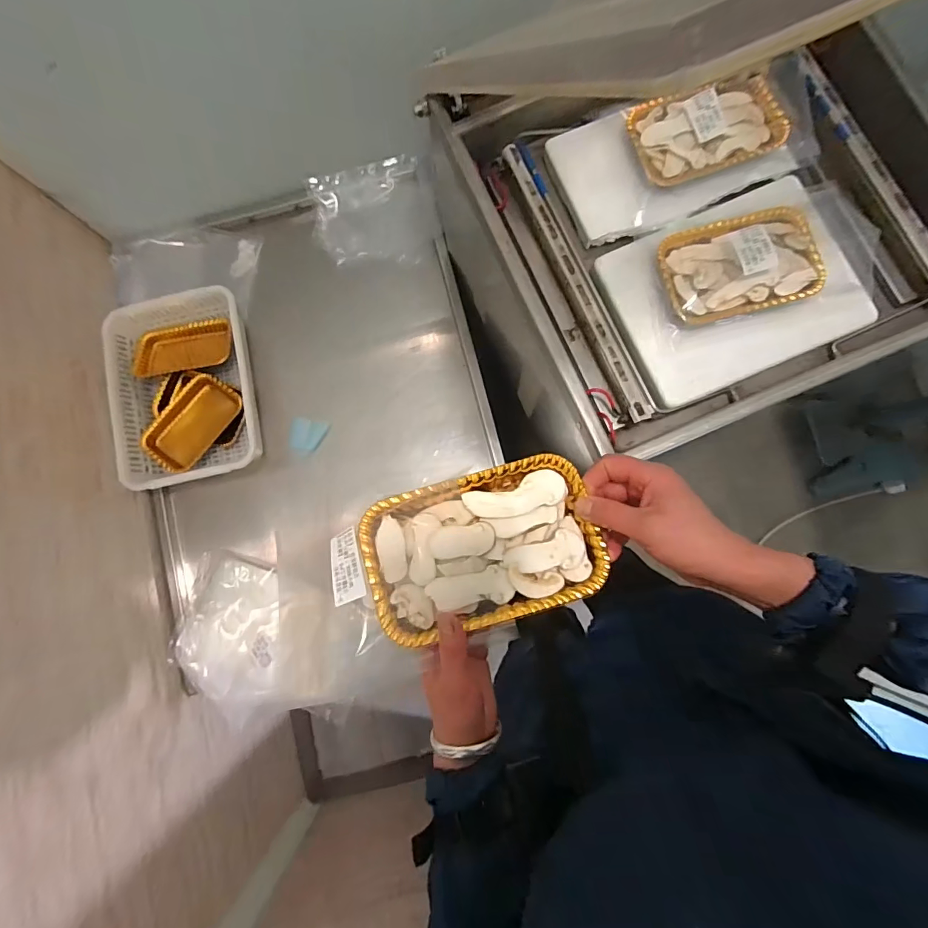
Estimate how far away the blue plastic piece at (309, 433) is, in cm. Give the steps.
Edge pixels: (289, 432), (328, 432)
True size ≈ 7.7 cm
Size in the image = 328 - 289 = 39 px
Focal length ≈ 450 px
Distance from the camera = focal length × true size / size in the image = 450 × 7.7 / 39 = 88.8 cm
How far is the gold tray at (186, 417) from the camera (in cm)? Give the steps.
Edge pixels: (225, 383), (164, 469)
True size ≈ 20.3 cm
Size in the image = √((225 - 164)² + (469 - 383)²) = 105 px
Distance from the camera = focal length × true size / size in the image = 450 × 20.3 / 105 = 87.0 cm
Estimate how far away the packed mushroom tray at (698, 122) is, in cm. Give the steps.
Edge pixels: (634, 152), (784, 108)
True size ≈ 19.8 cm
Size in the image = √((784 - 634)² + (152 - 108)²) = 156 px
Distance from the camera = focal length × true size / size in the image = 450 × 19.8 / 156 = 57.1 cm
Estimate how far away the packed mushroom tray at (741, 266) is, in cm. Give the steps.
Edge pixels: (663, 288), (818, 248)
True size ≈ 19.5 cm
Size in the image = √((818 - 663)² + (288 - 248)²) = 160 px
Distance from the camera = focal length × true size / size in the image = 450 × 19.5 / 160 = 54.8 cm
